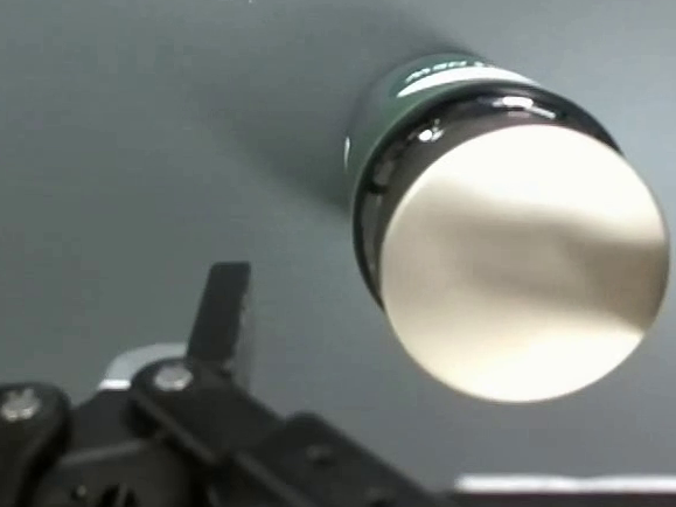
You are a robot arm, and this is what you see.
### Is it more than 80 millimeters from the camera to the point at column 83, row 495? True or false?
True

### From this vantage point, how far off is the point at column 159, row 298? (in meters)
Approx. 0.287 meters

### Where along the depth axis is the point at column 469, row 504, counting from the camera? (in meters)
Approx. 0.093 meters

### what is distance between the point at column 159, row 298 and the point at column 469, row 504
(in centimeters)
Approx. 20.8 centimeters

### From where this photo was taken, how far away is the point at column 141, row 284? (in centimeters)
Approx. 28.5 centimeters

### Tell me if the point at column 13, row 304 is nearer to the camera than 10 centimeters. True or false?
False

